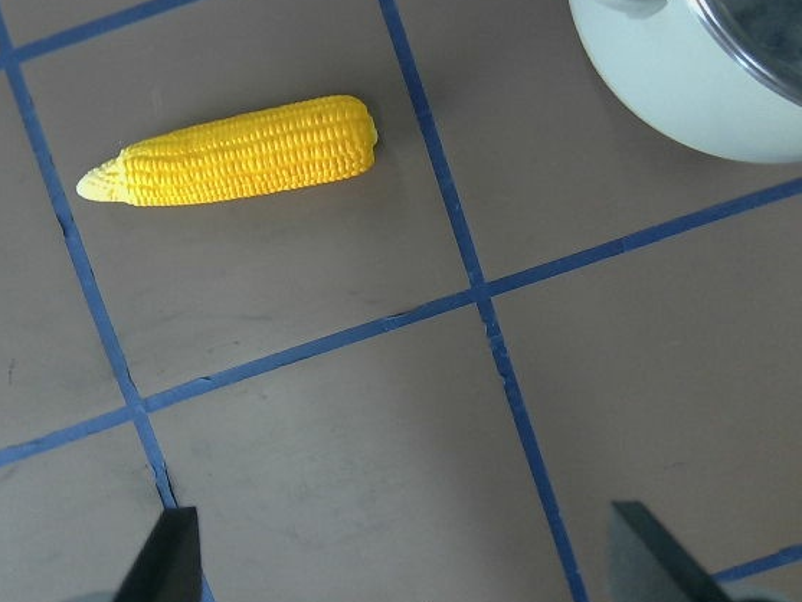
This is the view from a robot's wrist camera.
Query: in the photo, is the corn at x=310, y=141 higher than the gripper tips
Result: yes
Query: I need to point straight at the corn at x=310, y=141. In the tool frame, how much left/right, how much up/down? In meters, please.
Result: 0.033 m left, 0.113 m up
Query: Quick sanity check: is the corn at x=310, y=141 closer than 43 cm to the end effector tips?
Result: yes
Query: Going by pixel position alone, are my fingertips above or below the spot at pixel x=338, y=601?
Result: above
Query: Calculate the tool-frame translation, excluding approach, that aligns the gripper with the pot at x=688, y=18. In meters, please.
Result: 0.144 m right, 0.161 m up
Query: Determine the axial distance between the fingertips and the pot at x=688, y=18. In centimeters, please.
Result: 15.9 cm
